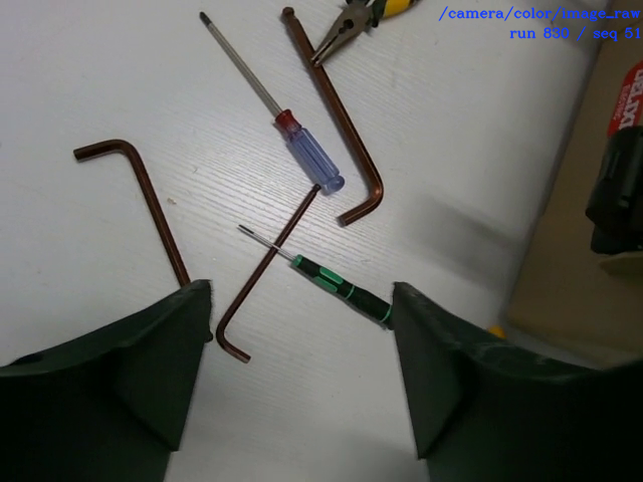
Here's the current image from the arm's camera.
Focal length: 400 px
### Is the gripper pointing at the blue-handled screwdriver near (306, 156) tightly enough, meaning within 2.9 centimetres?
no

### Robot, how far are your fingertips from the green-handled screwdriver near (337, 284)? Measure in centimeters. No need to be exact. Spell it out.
sixteen centimetres

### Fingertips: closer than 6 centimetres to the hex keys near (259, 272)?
no

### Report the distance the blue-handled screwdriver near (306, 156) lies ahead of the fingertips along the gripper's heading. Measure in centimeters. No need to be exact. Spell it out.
seventeen centimetres

